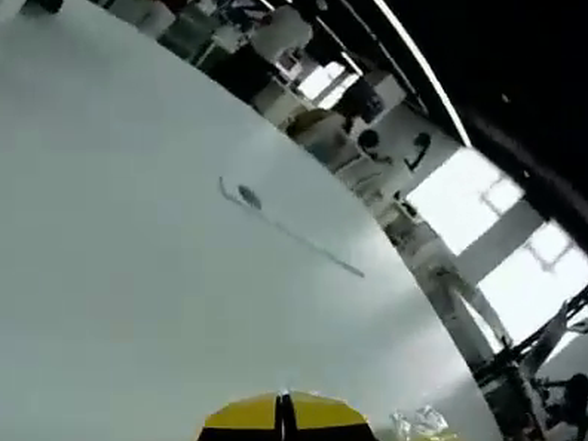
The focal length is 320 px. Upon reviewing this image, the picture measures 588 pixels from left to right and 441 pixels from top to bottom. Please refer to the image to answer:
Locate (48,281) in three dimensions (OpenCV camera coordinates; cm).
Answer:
(-12.4, 2.8, 12.1)

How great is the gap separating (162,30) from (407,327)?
8.072 feet

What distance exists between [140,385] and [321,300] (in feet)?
0.789

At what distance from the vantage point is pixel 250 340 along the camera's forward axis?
0.685 ft

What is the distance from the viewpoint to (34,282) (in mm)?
114

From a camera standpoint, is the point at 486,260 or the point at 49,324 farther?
the point at 486,260

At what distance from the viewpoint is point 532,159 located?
3.581 m

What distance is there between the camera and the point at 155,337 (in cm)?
15.2

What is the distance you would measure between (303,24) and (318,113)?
0.808 metres

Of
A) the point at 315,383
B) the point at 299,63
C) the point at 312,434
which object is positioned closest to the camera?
the point at 312,434

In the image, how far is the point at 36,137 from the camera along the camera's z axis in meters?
0.173

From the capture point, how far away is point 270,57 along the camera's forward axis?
7.876 ft

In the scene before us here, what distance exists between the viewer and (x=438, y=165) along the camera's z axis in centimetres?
553.5

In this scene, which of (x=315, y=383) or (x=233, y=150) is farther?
(x=233, y=150)

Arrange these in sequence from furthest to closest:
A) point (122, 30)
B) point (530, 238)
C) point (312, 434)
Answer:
point (530, 238)
point (122, 30)
point (312, 434)

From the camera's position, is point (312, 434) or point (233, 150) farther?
point (233, 150)

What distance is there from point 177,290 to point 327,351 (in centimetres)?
15.3

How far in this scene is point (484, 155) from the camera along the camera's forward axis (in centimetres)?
506.9

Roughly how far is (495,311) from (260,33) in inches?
184.07

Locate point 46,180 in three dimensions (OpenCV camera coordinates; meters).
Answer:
(-0.163, -0.031, 0.160)

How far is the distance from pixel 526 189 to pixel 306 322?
18.720 ft

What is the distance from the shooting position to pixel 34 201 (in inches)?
5.62

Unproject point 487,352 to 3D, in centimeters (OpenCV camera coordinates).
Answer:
(130.6, 84.3, 166.7)
